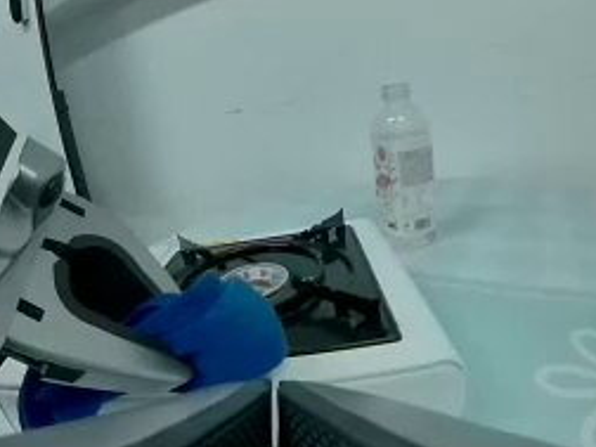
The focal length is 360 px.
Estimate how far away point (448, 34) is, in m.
0.719
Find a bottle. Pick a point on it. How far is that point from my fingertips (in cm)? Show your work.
Where the fingertips would meet: at (259, 366), depth ≈ 10.7 cm
Bottle: at (400, 128), depth ≈ 45.8 cm
Ahead = object depth − fingertip depth = 45.8 − 10.7 = 35.1 cm
Right of the fingertips ≈ 16.6 cm
Down from the fingertips ≈ -14.6 cm
Distance = √(ahead² + right² + down²) = √(35.1² + 16.6² + (-14.6)²) = 41.5 cm
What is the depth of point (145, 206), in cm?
130.3
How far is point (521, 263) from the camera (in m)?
0.402
